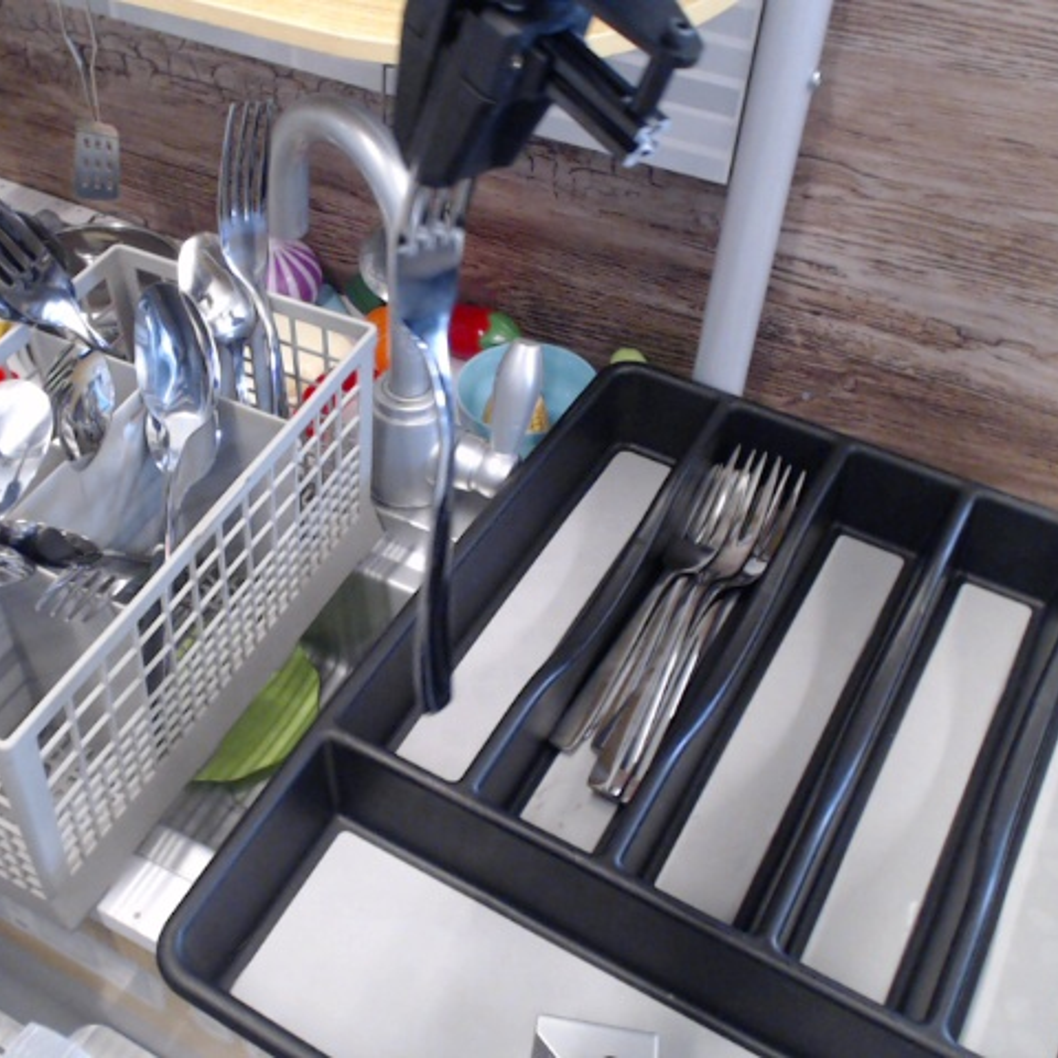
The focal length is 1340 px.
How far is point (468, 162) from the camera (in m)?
0.319
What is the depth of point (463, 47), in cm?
32.0
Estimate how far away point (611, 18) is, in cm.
27.7
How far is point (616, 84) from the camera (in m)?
0.294
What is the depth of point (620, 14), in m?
0.277
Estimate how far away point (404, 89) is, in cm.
32.6
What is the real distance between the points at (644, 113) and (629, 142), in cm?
0.7
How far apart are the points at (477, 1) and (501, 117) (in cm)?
2.8
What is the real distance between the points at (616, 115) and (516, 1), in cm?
4.1
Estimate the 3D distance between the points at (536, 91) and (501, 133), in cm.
1.2
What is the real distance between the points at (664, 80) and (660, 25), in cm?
1.1
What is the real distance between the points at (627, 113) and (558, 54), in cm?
2.3
